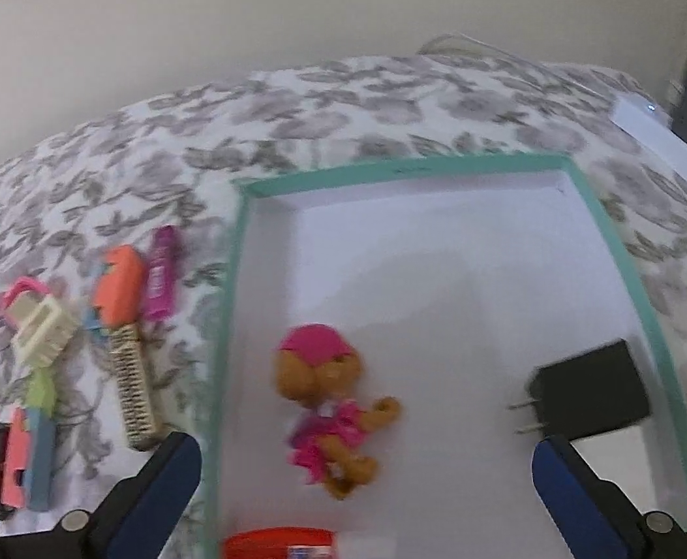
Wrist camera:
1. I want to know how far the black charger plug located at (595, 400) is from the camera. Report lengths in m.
It's 0.15 metres away.
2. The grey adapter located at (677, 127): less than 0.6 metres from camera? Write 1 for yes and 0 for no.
1
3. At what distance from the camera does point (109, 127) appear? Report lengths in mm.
452 millimetres, roughly.
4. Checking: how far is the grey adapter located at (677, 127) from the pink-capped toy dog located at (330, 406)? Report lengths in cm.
Best guess: 38 centimetres.
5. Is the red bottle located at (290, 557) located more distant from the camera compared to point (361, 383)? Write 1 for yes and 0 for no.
0
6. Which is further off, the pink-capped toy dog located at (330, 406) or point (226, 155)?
Point (226, 155), by depth.
